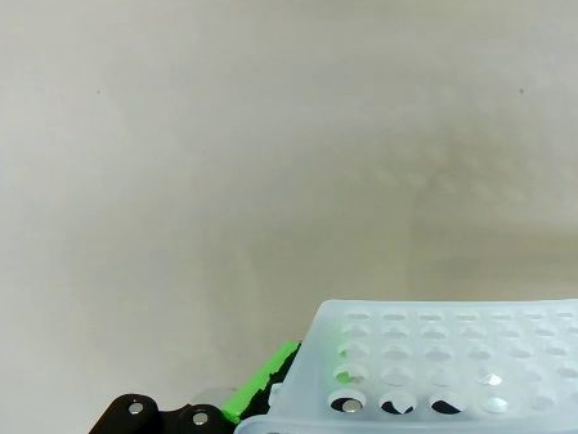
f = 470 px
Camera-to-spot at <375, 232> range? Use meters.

about 0.179 m

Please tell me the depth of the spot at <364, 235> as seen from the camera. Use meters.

about 0.180 m

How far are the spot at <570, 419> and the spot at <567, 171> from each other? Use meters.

about 0.098 m

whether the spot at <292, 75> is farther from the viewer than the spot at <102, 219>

no

